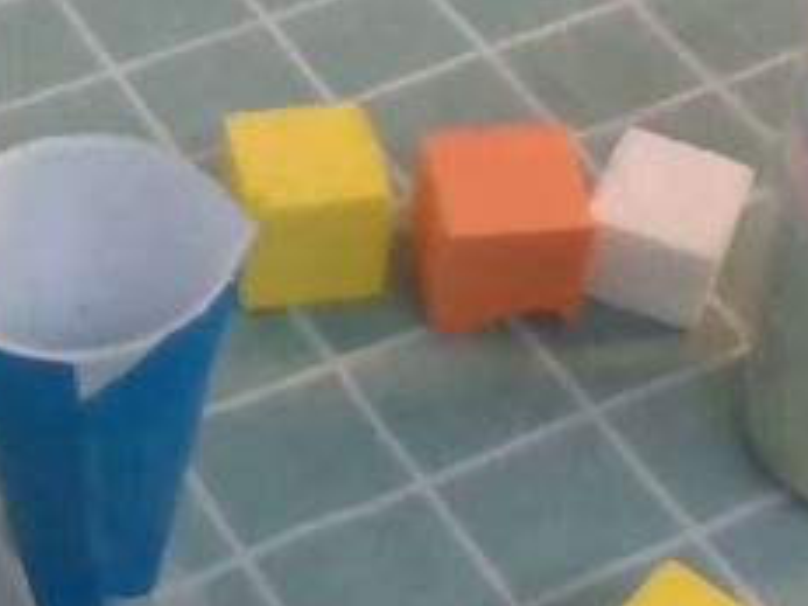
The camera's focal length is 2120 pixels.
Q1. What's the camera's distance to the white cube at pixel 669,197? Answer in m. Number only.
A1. 0.512

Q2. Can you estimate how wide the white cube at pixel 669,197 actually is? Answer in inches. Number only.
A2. 1.3

